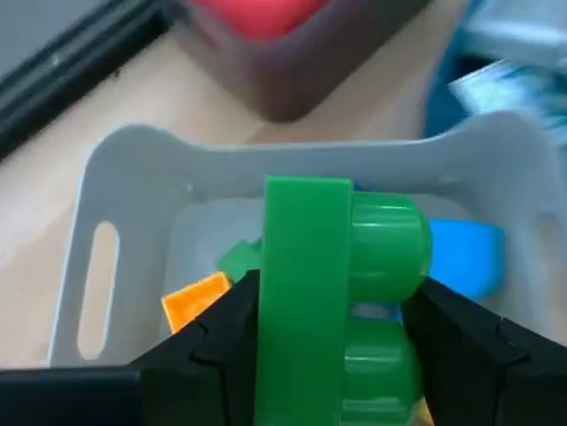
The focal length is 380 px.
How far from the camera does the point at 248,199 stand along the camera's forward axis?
237 mm

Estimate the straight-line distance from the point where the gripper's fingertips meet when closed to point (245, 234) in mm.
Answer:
127

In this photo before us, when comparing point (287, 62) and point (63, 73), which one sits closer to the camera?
point (287, 62)

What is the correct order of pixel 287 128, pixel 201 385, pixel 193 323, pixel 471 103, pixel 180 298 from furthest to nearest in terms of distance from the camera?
1. pixel 287 128
2. pixel 471 103
3. pixel 180 298
4. pixel 193 323
5. pixel 201 385

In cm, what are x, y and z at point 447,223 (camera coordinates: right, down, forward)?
(8.1, 0.5, 18.6)

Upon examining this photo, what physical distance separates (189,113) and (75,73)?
8.5cm

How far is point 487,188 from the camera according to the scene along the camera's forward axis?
7.45 inches

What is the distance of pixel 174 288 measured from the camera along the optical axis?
0.223 meters

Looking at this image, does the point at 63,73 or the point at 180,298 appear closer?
the point at 180,298

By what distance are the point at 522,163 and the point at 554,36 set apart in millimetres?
94

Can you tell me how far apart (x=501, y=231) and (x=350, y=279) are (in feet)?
0.434

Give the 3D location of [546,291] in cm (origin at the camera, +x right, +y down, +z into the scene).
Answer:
(14.6, 4.4, 20.5)

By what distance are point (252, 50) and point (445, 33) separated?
16.1cm

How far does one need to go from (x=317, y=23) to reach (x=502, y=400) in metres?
0.176

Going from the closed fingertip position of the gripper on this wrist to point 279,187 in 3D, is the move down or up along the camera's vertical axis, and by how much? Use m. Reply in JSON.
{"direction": "up", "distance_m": 0.026}

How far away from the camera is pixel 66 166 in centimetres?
26.3

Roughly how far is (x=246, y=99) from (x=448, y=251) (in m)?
0.152

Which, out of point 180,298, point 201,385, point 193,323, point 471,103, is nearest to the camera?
point 201,385

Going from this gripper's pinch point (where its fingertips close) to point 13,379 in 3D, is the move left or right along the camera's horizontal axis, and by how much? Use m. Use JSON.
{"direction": "left", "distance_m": 0.039}

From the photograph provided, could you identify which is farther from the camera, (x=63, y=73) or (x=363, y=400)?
(x=63, y=73)

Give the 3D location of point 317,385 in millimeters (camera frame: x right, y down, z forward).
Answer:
(7, 35, 78)

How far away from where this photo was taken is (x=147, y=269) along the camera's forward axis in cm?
20.8

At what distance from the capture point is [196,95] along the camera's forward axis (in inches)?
10.61

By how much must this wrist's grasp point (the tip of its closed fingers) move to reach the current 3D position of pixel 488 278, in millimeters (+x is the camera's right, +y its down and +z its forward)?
(82, 10, 65)

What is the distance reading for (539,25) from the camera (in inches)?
8.38

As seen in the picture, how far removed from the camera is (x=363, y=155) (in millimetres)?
191

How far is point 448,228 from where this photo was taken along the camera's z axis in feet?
0.606
